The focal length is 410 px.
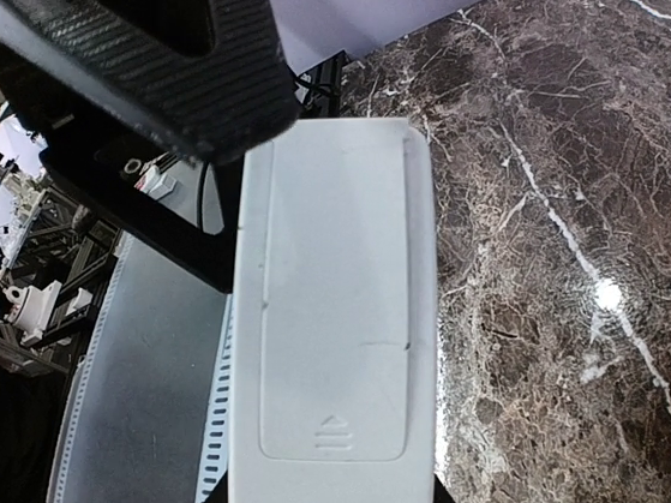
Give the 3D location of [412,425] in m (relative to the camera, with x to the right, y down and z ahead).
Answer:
(0.012, 0.028, 0.062)

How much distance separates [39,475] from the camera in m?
0.531

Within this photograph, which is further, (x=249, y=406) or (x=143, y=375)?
(x=143, y=375)

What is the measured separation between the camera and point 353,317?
6.5 cm

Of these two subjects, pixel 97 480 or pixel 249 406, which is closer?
pixel 249 406

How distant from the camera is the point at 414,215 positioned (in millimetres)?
69

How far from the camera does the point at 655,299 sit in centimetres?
18.9

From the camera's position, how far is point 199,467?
322 mm

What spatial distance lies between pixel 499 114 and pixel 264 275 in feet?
1.114

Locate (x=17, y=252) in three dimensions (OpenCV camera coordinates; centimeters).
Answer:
(-236.2, -1.5, 243.0)

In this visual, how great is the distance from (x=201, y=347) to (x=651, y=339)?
1.305 feet

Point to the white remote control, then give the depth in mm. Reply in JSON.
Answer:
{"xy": [334, 339], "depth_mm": 65}

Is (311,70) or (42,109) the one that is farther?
(311,70)

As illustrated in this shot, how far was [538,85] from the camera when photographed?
12.89 inches

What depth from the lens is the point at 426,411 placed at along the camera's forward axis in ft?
0.204

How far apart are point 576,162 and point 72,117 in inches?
12.12

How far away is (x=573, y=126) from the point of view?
0.930 feet
